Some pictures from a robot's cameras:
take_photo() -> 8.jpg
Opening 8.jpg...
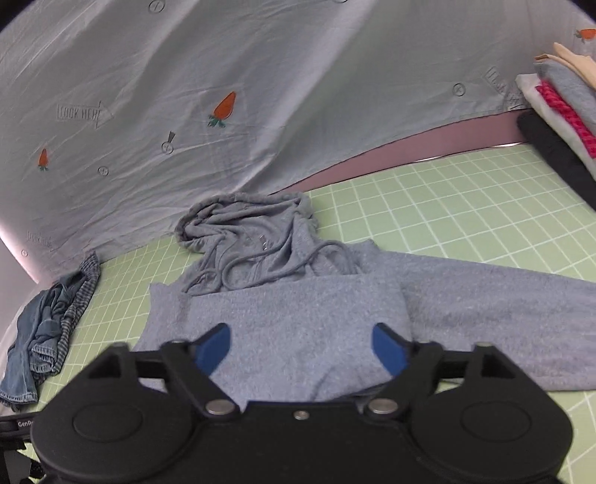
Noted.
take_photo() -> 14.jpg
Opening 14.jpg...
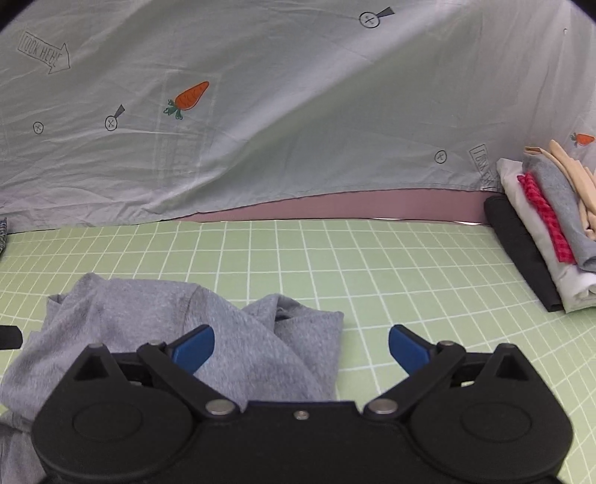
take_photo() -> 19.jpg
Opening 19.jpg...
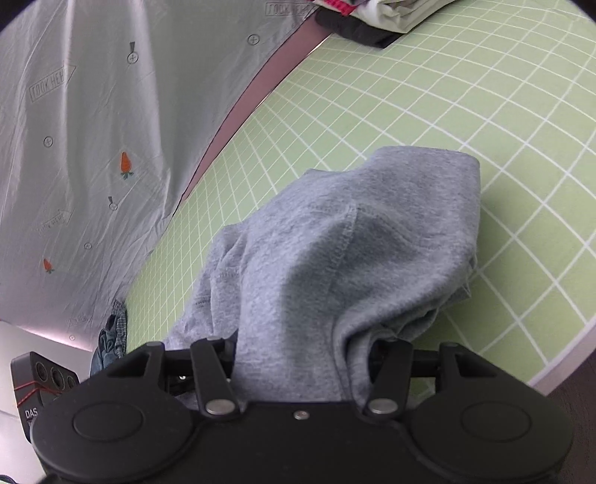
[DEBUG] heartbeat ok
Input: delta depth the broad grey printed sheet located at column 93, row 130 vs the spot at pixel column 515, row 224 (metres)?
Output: 0.299 m
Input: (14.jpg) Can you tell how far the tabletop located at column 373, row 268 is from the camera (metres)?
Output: 0.360 m
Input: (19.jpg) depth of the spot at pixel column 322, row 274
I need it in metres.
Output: 0.098 m
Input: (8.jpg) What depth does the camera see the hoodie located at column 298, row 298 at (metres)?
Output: 0.280 m
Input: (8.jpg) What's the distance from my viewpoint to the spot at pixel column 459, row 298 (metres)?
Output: 0.244 m
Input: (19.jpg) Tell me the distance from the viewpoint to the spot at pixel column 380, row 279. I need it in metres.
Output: 0.103 m
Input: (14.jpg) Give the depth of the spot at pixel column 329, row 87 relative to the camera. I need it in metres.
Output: 0.319 m
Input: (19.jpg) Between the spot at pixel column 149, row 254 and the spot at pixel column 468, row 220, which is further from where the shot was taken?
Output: the spot at pixel column 149, row 254
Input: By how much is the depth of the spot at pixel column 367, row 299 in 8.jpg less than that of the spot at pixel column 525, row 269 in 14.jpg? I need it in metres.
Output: 0.121 m
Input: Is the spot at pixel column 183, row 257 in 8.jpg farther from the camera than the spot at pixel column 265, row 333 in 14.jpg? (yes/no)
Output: yes
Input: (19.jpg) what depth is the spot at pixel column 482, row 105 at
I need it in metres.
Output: 0.196 m
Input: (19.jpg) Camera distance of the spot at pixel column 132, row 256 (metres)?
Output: 0.754 m
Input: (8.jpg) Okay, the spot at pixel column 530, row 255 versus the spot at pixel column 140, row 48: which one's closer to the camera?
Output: the spot at pixel column 530, row 255
